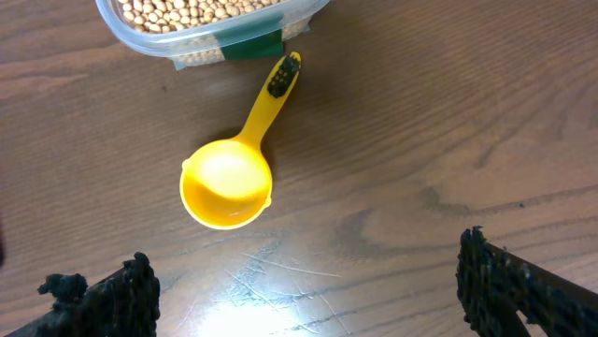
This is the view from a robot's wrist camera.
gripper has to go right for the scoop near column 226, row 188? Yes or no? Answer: no
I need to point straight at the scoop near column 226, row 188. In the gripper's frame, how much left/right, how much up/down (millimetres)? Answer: left: 53 mm; down: 38 mm
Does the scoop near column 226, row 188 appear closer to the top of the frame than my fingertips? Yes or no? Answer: yes
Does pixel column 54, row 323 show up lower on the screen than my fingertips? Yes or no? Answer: yes
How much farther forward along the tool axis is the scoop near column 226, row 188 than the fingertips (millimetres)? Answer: 129 mm
